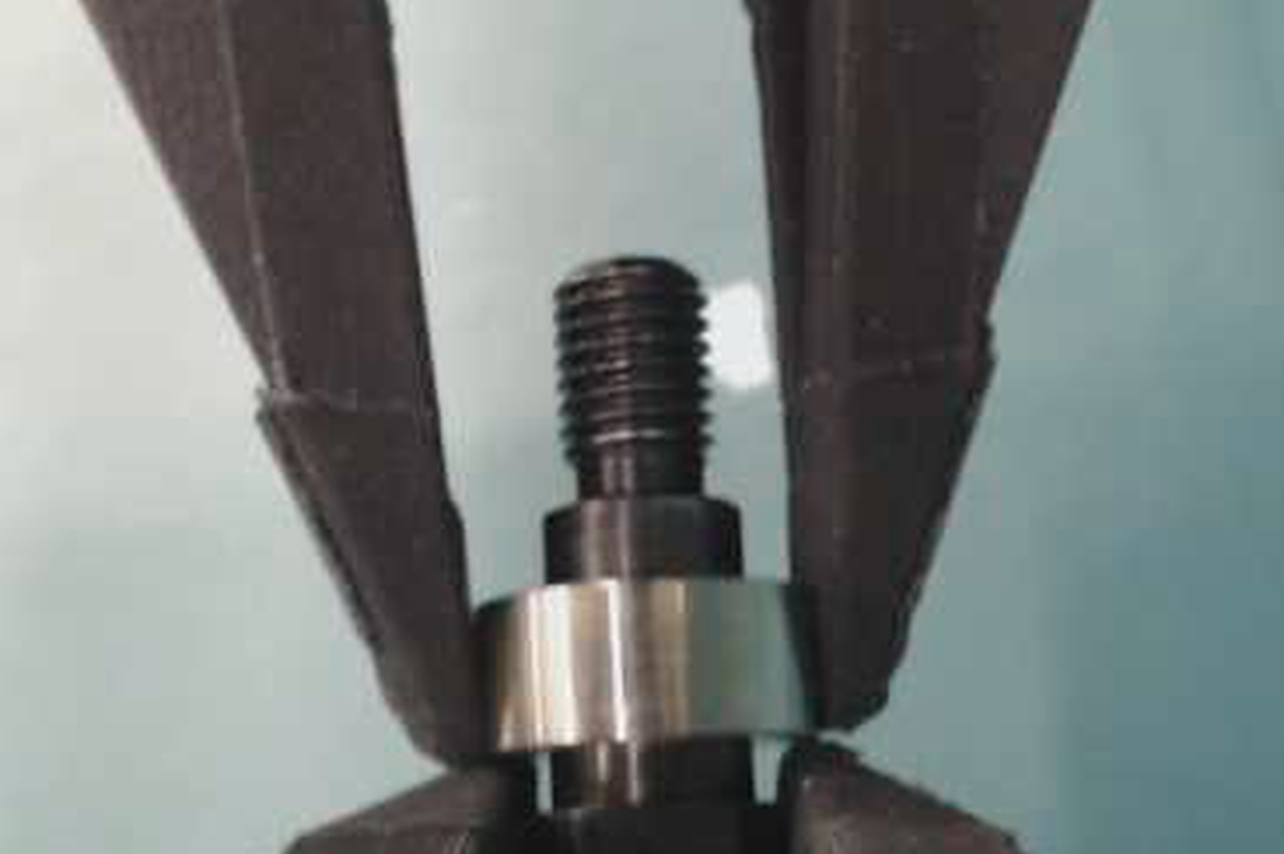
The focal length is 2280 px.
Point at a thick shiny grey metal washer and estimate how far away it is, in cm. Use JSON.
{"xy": [593, 659], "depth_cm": 15.5}
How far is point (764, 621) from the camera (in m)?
0.157
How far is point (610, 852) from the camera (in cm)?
15.4
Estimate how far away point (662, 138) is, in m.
0.308
